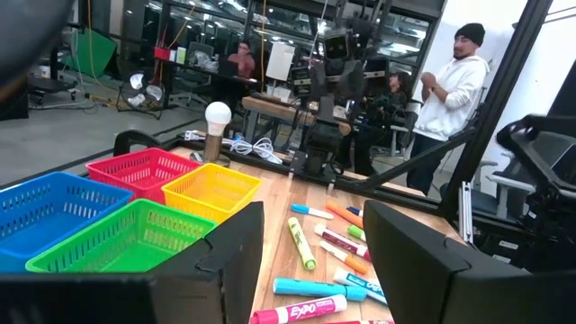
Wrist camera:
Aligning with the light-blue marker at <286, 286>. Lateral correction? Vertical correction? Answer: 1.5 cm to the left and 20.6 cm down.
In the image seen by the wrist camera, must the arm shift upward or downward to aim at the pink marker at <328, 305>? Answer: It has to go down to point at the pink marker at <328, 305>.
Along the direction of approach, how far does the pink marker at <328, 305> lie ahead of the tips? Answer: Approximately 16.8 cm.
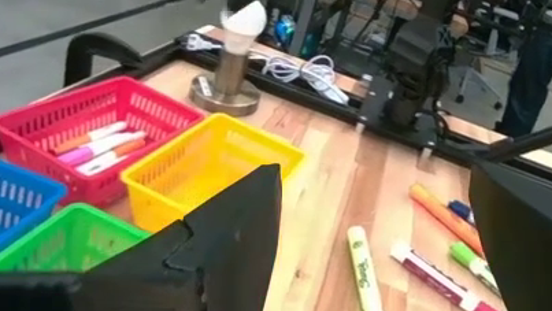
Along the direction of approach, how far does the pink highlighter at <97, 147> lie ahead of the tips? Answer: Approximately 30.0 cm.
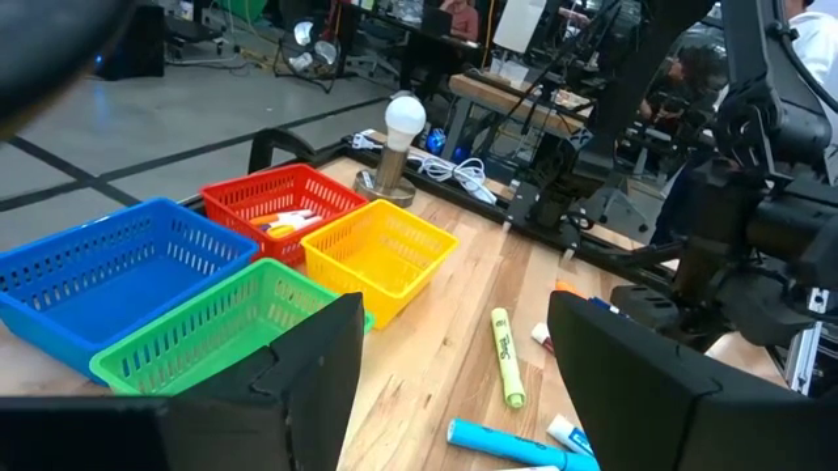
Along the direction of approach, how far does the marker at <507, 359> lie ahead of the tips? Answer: Approximately 24.9 cm.
